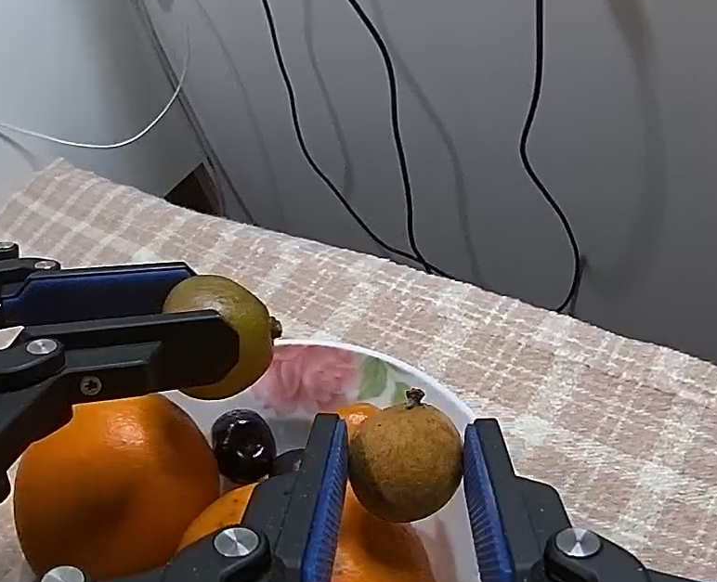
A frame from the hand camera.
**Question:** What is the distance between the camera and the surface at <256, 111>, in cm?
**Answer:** 55.1 cm

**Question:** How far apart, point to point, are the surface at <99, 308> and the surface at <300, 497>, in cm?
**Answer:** 9.2 cm

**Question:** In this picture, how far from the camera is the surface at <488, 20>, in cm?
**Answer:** 32.8 cm

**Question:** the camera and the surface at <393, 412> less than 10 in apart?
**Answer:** yes

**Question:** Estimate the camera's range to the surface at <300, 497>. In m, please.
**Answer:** 0.092 m

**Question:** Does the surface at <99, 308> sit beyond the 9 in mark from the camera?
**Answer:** no

